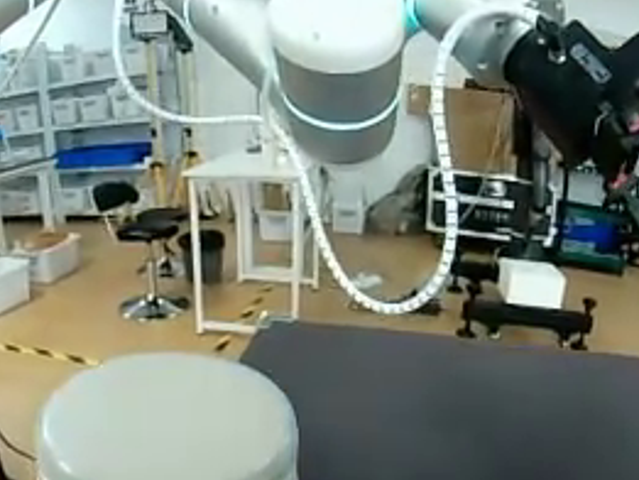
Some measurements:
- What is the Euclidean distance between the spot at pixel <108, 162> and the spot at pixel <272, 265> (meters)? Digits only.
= 1.93
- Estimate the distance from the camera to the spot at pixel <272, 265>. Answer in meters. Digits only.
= 2.98
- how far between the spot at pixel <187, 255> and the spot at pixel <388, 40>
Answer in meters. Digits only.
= 2.50
